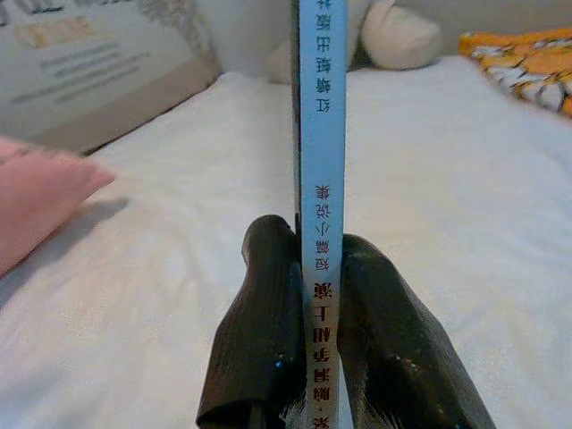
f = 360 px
Input: Can you see a book? Return a boolean.
Output: True
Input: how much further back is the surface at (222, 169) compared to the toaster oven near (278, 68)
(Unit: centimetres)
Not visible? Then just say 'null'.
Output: null
